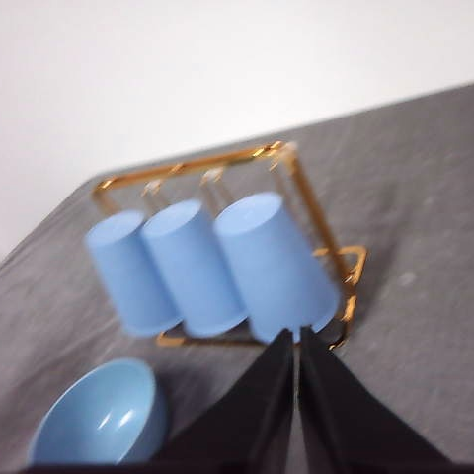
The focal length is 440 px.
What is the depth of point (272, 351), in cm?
10.5
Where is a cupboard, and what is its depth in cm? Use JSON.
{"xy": [189, 166], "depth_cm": 39.1}
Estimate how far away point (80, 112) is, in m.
0.944
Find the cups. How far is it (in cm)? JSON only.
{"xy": [272, 261], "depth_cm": 33.6}
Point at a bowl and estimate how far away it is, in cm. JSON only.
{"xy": [100, 416], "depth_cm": 42.1}
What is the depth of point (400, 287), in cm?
41.7
